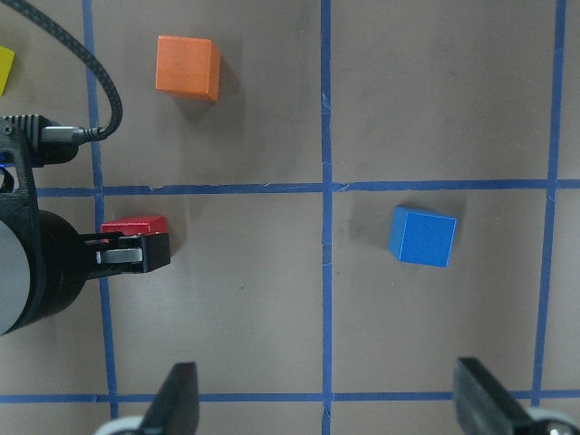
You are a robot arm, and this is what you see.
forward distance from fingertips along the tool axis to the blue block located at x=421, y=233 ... 243 mm.
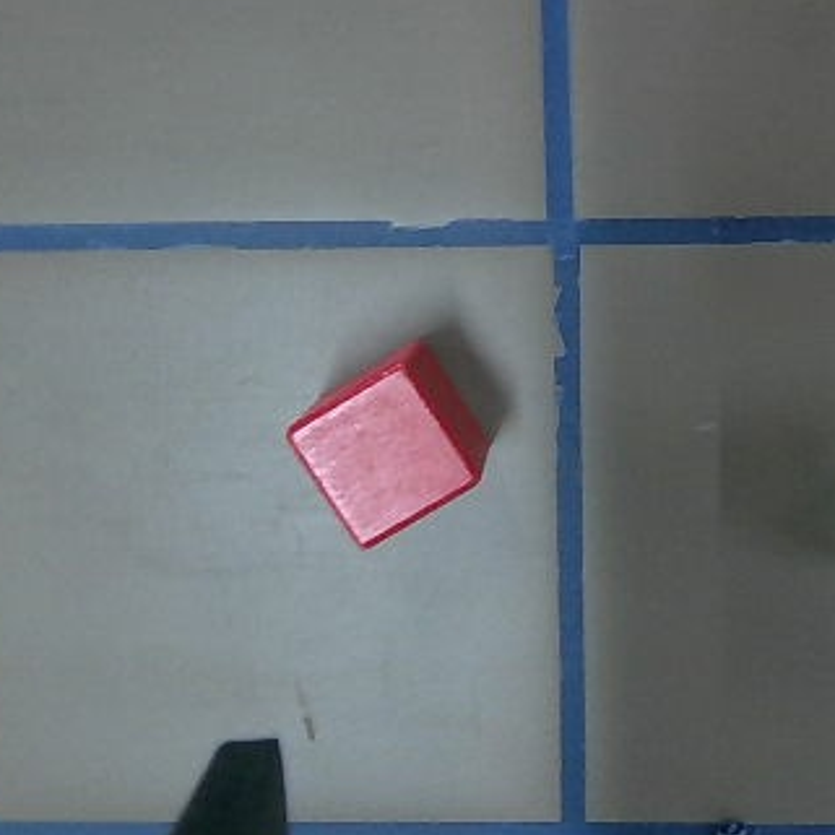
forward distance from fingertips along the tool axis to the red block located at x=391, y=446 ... 241 mm.
